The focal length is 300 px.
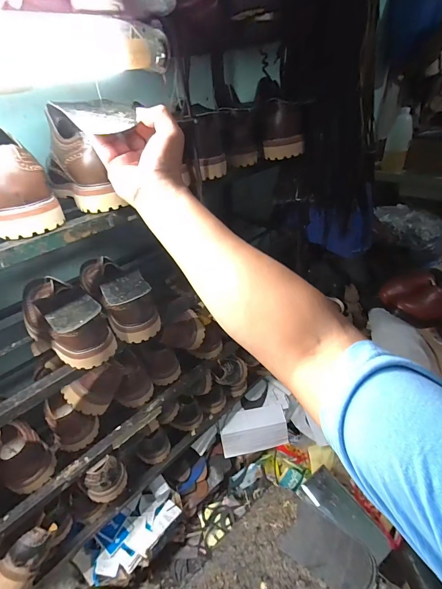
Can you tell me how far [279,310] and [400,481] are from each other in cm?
14.6

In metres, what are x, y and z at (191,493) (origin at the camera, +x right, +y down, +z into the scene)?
(-0.090, 0.607, 0.924)

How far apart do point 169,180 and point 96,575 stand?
3.092 feet

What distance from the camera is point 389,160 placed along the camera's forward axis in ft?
4.156

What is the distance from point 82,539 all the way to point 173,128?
2.932 feet

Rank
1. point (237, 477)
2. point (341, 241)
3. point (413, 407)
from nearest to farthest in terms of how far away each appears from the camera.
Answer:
point (413, 407) < point (341, 241) < point (237, 477)

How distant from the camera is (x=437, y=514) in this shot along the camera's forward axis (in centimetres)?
17.4

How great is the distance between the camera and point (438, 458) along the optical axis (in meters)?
0.177

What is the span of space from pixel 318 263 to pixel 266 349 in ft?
2.300

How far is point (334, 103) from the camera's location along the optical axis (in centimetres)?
57.8

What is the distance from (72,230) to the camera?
43.9 cm

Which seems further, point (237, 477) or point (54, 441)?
point (237, 477)

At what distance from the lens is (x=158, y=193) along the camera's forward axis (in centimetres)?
33.1

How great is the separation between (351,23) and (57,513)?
1.115m

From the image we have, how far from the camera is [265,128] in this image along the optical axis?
620 mm

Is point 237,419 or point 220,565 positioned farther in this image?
point 237,419

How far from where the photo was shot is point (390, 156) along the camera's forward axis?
4.133 feet

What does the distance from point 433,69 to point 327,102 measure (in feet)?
4.536

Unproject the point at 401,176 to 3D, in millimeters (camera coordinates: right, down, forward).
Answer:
(747, -487, 1257)

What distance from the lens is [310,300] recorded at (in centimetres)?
27.4

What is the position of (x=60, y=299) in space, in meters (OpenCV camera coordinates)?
(-0.278, 0.009, 0.527)

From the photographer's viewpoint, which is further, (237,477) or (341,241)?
(237,477)

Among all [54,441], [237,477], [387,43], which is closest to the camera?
[54,441]
